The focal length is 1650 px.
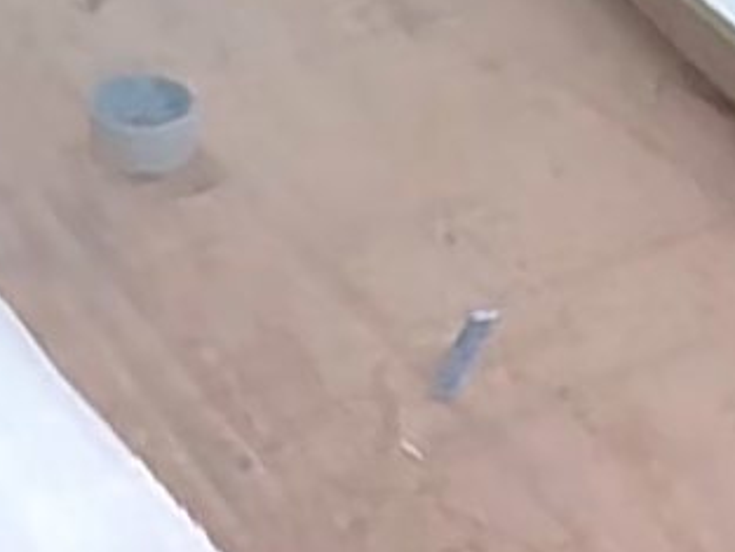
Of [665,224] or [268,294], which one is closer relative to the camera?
[268,294]

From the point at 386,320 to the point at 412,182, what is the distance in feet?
0.57

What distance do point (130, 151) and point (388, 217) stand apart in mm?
196

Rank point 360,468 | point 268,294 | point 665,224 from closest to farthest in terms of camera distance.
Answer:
point 360,468, point 268,294, point 665,224

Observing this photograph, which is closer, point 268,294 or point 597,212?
point 268,294

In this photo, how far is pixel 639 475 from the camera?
99.2cm

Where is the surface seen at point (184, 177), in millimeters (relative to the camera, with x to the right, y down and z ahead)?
(-133, -72, 1207)

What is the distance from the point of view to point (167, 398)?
1.01 m

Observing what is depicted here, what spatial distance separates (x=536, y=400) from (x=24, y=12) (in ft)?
2.02

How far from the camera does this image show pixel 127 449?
97.6cm

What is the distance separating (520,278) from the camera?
45.81 inches

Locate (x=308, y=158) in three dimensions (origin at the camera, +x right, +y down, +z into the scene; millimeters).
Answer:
(-44, -88, 1243)

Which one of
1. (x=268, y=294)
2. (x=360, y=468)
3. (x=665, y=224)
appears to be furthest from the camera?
(x=665, y=224)

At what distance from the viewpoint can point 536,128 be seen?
1.32m

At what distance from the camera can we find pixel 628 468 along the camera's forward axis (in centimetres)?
99.6

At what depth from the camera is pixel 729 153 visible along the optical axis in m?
1.30

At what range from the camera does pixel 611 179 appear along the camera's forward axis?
1.27 m

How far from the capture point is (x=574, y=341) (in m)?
1.09

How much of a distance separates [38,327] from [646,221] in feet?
1.51

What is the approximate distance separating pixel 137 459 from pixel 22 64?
47.6 cm

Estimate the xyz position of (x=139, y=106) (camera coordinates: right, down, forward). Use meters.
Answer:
(-0.171, -0.128, 1.252)

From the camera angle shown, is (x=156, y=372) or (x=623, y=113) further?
(x=623, y=113)

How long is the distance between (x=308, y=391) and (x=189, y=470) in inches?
4.04
